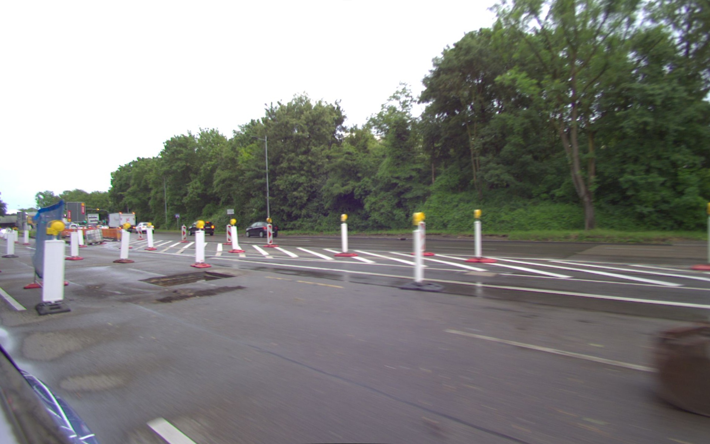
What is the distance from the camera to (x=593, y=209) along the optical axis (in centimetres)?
1960

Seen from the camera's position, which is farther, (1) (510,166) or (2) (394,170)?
(2) (394,170)

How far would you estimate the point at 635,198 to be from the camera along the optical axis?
755 inches

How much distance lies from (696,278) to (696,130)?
1526cm

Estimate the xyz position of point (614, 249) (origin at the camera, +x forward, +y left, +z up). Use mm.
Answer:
(14003, -10068, -1079)

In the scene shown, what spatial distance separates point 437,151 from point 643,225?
2199 cm

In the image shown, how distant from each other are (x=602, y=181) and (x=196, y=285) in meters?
21.6

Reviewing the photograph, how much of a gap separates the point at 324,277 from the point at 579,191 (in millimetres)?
19074

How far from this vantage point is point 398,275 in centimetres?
953

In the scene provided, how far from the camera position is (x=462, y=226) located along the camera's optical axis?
25.3 metres

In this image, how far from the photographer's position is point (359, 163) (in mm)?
33266

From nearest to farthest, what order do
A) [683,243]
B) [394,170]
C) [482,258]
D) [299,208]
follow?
[482,258] → [683,243] → [394,170] → [299,208]

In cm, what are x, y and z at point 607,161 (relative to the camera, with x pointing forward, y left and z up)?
(2009, -1404, 316)

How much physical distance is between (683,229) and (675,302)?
16.6m

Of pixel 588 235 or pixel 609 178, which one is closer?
pixel 588 235

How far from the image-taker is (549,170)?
23075mm

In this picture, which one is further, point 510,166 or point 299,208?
point 299,208

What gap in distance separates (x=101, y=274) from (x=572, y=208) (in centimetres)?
2301

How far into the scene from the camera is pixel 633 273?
8475 millimetres

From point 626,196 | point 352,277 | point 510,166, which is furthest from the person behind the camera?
point 510,166

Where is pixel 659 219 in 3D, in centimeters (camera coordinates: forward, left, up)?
(1882, -1580, 8)

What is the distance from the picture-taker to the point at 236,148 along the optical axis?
44104mm

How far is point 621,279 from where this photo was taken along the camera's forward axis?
7848 mm
